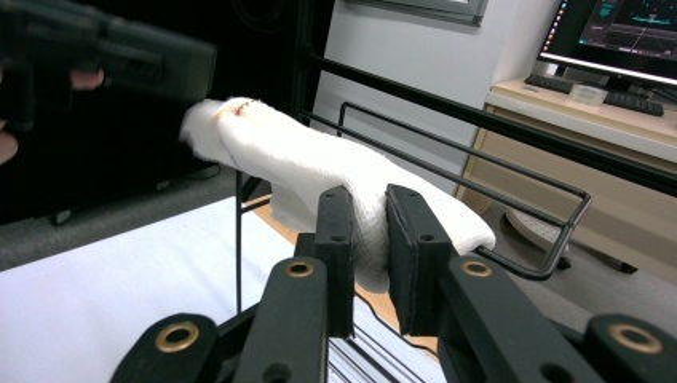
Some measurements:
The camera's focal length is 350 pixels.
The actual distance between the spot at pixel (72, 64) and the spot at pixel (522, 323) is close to 17.4 cm.
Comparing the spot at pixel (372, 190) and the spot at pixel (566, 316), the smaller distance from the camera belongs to the spot at pixel (372, 190).
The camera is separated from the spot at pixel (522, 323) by 5.2 cm.
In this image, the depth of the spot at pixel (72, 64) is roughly 13.8 cm.
